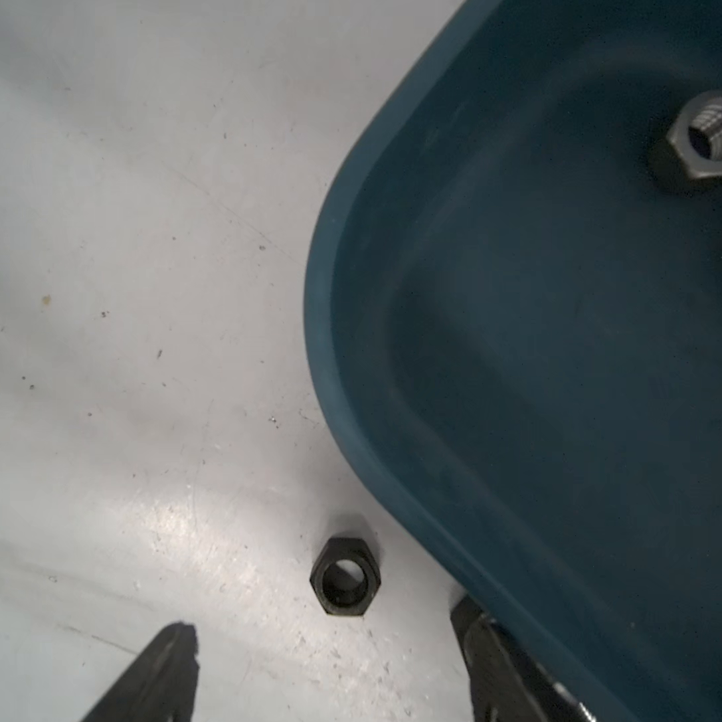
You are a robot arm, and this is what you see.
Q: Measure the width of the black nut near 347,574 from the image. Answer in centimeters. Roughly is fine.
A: roughly 2 centimeters
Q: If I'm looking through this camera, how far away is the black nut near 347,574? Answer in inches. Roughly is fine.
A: roughly 6 inches
